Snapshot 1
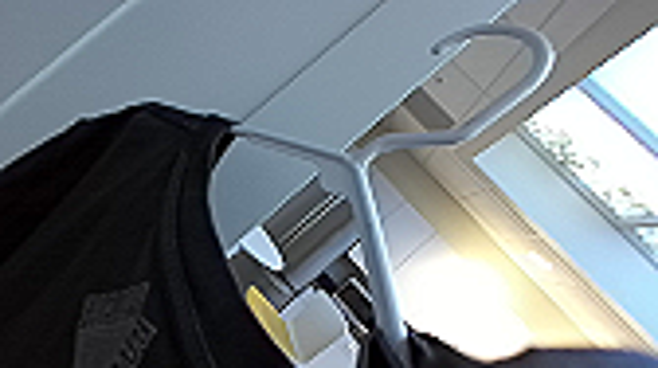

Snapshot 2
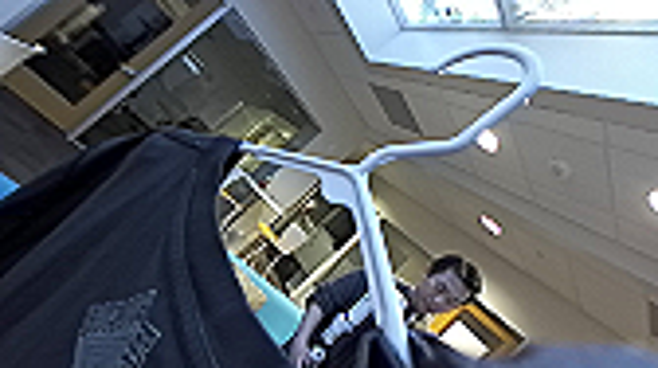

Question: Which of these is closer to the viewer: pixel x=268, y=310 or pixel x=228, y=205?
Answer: pixel x=268, y=310

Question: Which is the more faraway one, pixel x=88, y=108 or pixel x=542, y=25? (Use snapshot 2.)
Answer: pixel x=88, y=108

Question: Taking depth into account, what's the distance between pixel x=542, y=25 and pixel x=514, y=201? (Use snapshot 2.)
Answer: approximately 1312 millimeters

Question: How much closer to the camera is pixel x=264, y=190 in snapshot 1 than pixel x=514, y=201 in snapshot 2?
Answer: 2443 millimeters

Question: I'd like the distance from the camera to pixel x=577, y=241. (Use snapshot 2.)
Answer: approximately 2501 millimeters

